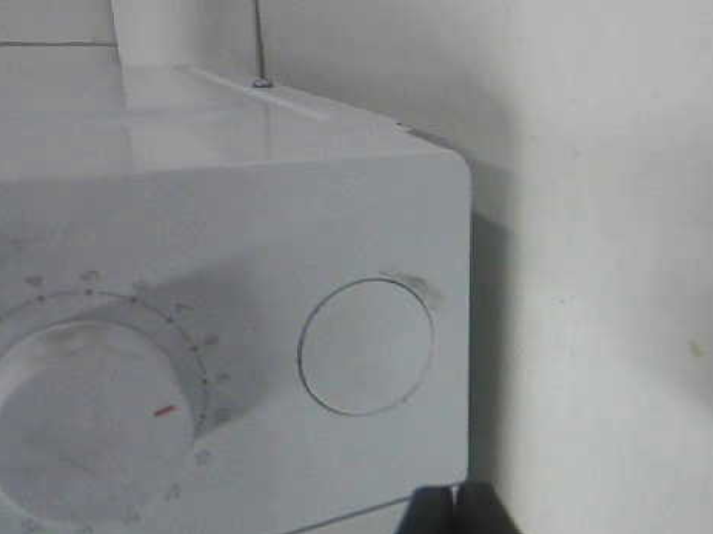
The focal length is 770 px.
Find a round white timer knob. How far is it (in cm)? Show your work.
Pixel: (87, 403)
Edges: (89, 322), (89, 520)
Size in the image = 520 − 322 = 198 px
Real size ≈ 3.9 cm
Depth = focal length × real size / size in the image = 770 × 3.9 / 198 = 15.2 cm
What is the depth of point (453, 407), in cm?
20.1
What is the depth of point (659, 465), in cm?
15.8
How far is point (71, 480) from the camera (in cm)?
14.7
